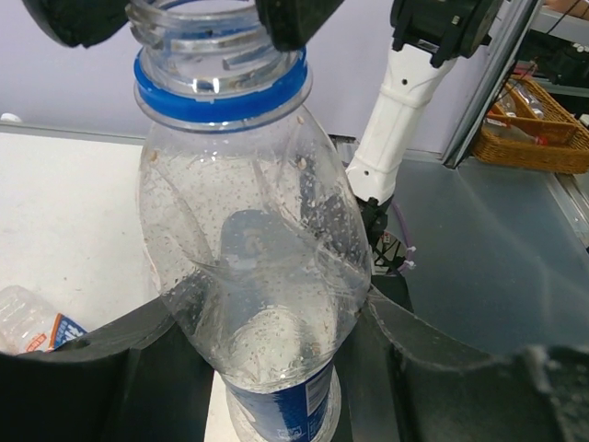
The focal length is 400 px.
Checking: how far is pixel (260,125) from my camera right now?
about 7.2 cm
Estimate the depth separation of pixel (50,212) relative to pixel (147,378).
about 56.4 cm
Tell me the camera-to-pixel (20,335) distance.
about 45.3 cm
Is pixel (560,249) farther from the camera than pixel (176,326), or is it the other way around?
pixel (560,249)
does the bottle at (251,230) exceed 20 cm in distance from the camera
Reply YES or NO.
NO
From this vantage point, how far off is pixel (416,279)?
about 63.8 cm
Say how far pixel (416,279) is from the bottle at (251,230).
about 60.4 cm
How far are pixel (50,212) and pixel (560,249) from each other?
about 89.4 cm
